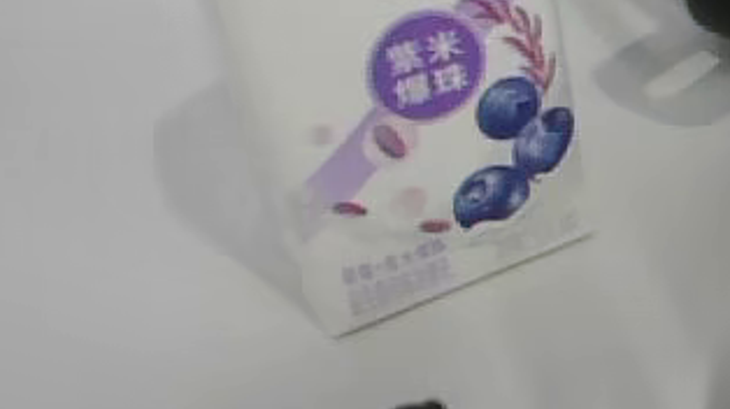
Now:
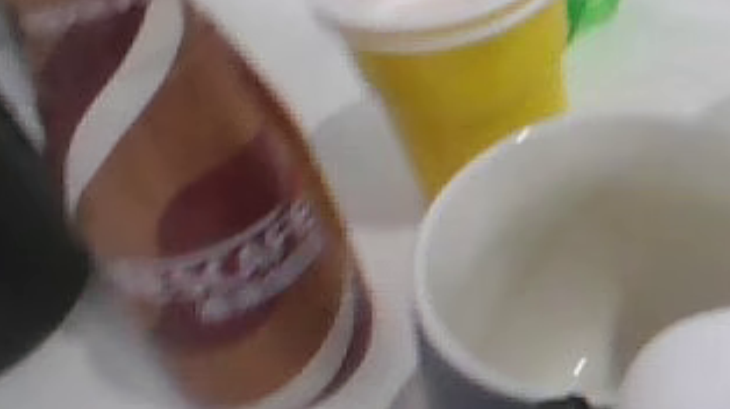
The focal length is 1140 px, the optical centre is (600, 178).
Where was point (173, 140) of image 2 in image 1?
out of view
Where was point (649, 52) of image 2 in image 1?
out of view
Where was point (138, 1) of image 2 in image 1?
out of view
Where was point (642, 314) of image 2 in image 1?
out of view
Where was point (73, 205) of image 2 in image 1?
out of view
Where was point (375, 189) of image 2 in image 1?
out of view
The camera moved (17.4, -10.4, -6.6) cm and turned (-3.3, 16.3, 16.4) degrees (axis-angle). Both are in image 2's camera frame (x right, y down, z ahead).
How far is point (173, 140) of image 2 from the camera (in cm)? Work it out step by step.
Same point in image 1: out of view, so can't triangulate
Estimated depth ~ 24.3 cm
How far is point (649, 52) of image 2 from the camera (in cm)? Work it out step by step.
Same point in image 1: out of view, so can't triangulate
Estimated depth ~ 39.5 cm
